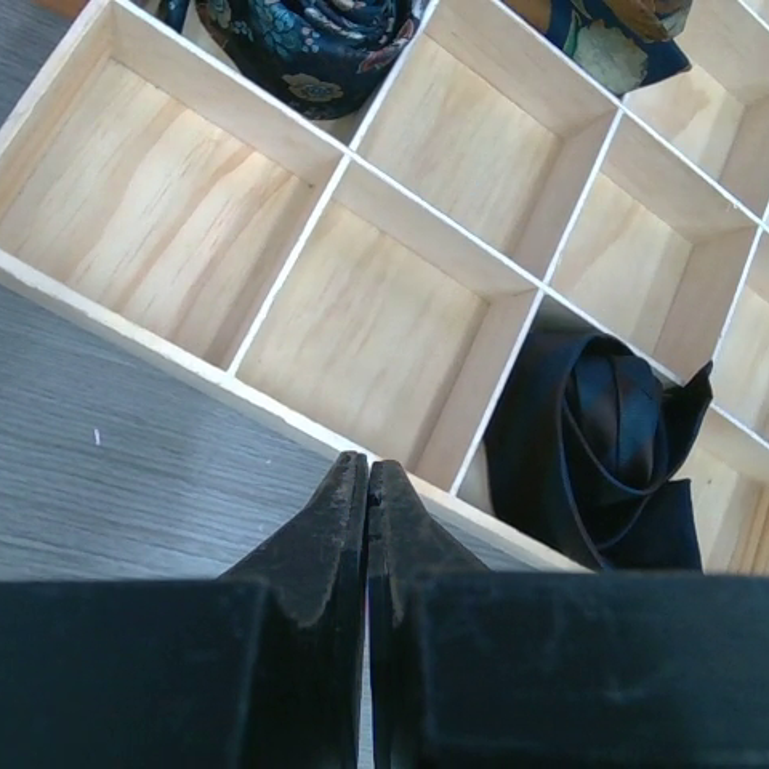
i need the depth for the light wooden tray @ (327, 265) Answer: 336 millimetres
Does the end effector need a leftward or rightward shift to align with the light wooden tray? Answer: left
